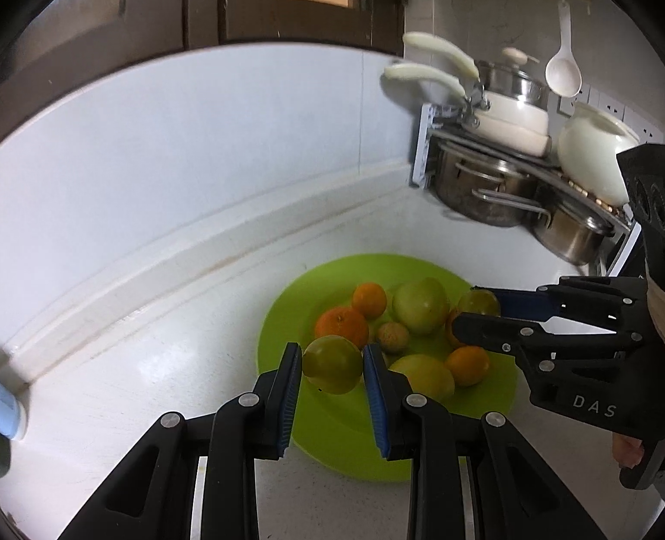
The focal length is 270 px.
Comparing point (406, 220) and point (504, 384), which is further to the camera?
point (406, 220)

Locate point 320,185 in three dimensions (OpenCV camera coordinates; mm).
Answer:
(-16, -118, 358)

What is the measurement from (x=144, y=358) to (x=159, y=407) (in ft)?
0.195

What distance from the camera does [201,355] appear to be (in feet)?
0.688

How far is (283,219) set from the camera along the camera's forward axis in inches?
13.11

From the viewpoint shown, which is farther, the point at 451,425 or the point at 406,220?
the point at 406,220

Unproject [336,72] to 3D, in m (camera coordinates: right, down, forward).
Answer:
(0.005, -0.257, 0.274)

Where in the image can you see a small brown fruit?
(392, 335)

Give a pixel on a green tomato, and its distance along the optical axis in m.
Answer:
(332, 370), 0.111 m

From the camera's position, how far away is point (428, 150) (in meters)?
0.421

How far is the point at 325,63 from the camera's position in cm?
25.7

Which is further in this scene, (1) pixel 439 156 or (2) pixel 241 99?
(1) pixel 439 156

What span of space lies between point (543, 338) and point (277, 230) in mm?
310

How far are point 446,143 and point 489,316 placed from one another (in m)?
0.351

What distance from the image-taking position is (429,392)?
14.1 centimetres

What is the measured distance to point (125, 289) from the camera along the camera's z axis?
223 mm

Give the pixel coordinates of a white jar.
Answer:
(594, 149)

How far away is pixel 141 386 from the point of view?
178 millimetres

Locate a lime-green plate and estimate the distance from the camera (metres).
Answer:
(335, 439), 0.147 metres

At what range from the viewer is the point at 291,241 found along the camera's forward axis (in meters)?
0.340

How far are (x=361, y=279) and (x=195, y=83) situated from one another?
0.264m
